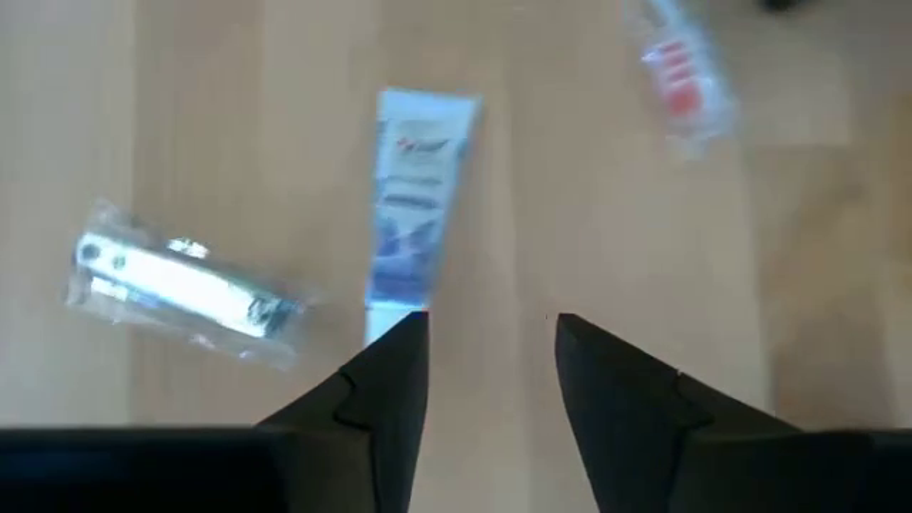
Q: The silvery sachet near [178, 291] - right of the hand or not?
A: No.
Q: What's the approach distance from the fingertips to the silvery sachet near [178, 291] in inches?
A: 1.9 inches.
